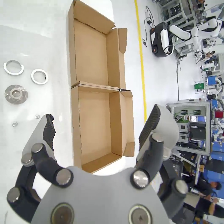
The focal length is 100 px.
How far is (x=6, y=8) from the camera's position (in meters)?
0.233

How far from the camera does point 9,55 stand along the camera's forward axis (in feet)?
0.820

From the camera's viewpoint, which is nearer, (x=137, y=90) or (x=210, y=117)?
(x=137, y=90)

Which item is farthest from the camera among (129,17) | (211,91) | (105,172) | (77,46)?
(211,91)

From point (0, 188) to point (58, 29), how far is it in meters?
0.547

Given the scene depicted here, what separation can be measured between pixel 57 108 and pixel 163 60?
3363 millimetres

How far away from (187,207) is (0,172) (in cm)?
491.4

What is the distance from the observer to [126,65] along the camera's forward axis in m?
1.777

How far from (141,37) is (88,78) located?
2.354 m

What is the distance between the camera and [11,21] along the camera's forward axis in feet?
0.809

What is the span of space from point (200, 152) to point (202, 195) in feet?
3.311

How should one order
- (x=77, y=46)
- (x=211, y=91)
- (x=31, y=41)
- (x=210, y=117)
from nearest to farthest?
(x=31, y=41), (x=77, y=46), (x=210, y=117), (x=211, y=91)

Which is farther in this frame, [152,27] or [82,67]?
[152,27]

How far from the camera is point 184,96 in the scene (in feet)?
14.374

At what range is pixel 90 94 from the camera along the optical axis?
1.469ft

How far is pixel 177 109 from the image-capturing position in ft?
9.432

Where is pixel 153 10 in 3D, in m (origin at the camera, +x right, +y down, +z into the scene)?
(1.154, -2.766, 2.614)

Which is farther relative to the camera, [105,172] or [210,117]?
[210,117]

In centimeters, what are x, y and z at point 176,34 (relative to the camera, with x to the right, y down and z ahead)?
(141.3, -168.7, 216.7)

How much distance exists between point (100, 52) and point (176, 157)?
10.654 ft

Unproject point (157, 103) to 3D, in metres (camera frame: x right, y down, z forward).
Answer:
(1.091, -0.217, 2.577)

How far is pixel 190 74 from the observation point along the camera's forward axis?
5.226 metres

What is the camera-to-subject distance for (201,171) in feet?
7.748
